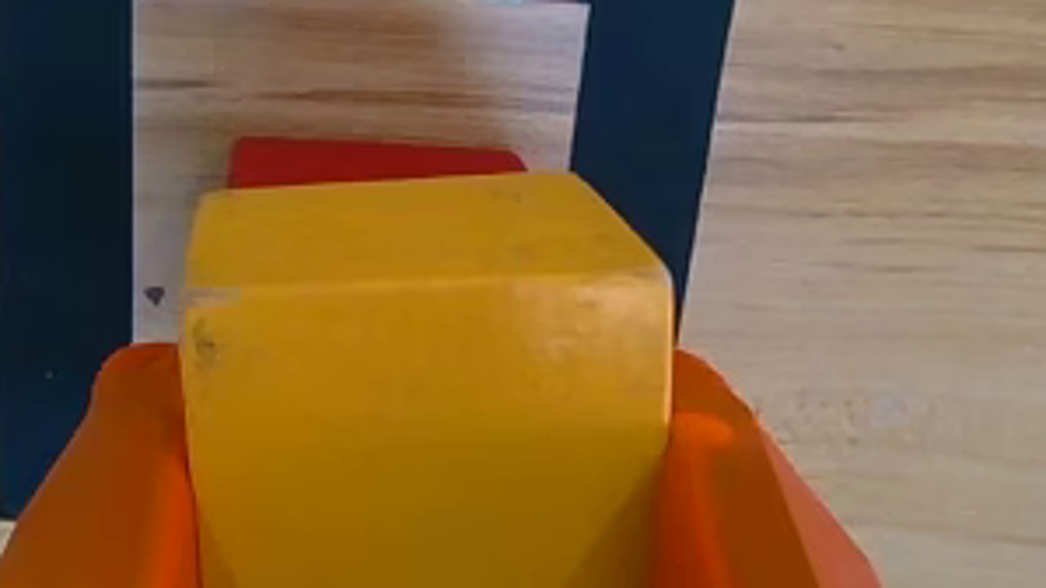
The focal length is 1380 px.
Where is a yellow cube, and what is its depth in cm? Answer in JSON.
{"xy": [428, 365], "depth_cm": 11.3}
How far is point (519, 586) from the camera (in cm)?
12.2
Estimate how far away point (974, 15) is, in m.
0.191
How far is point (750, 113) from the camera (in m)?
0.194
